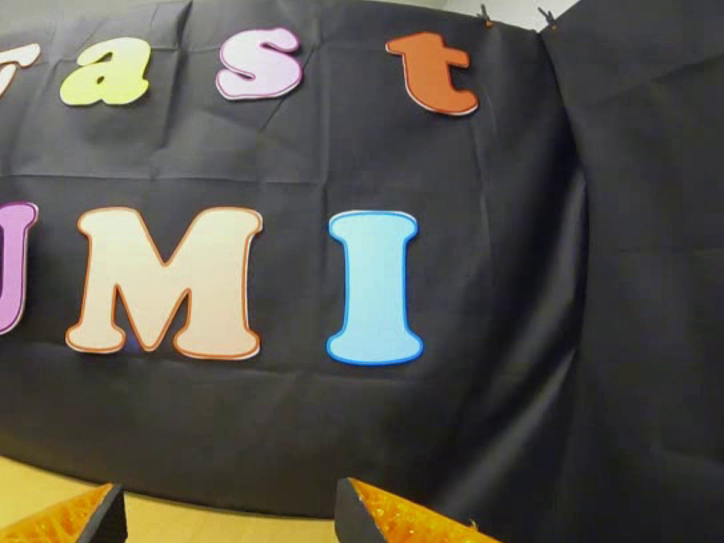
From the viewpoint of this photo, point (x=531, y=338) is 84 cm away.
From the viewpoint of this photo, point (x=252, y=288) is 76 cm away.
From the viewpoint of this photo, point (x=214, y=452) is 69 cm away.
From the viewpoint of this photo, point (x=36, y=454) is 61 cm away.
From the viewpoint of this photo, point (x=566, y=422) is 83 cm away.
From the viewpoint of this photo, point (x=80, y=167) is 73 cm away.
